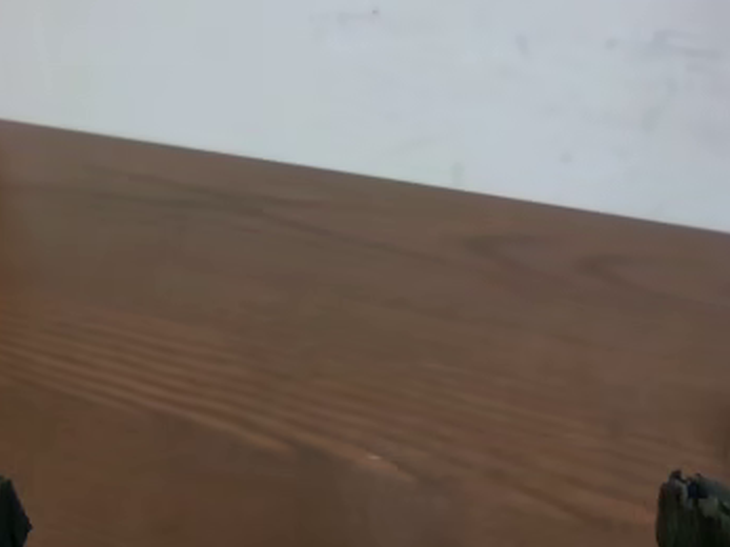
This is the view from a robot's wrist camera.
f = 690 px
pixel (400, 36) behind pixel (371, 301) (depth) (inches) ... 4.1
white wall position in the image ... (501, 38)
sensor-to-pixel (365, 398) distance (inches) ... 14.6
